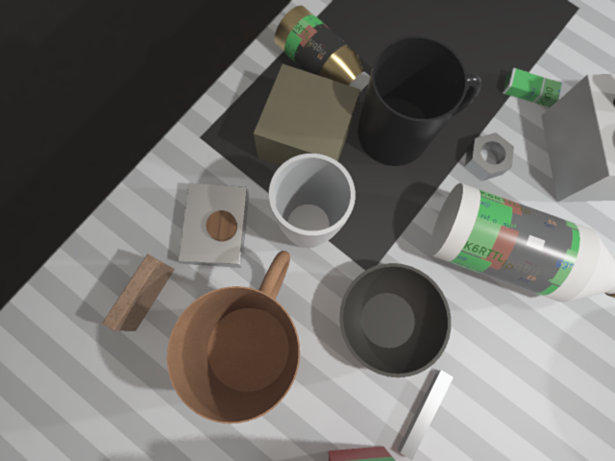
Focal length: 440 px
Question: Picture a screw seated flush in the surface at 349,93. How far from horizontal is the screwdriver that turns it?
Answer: 90 degrees

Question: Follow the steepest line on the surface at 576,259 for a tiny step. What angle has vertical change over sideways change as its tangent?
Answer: 13 degrees

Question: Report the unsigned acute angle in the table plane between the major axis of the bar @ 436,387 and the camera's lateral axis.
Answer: 59 degrees

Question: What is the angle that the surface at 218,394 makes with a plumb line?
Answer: 5 degrees

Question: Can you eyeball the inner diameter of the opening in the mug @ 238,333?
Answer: 3.4 in

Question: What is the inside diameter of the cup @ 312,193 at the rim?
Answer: 2.3 in

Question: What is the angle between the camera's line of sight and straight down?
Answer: 14 degrees

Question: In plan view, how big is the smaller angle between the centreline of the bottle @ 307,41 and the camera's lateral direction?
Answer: 46 degrees

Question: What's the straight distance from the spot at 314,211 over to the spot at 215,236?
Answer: 3.8 in

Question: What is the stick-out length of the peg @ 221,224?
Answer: 0.3 in

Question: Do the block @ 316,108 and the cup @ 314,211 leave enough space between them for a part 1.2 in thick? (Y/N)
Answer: N

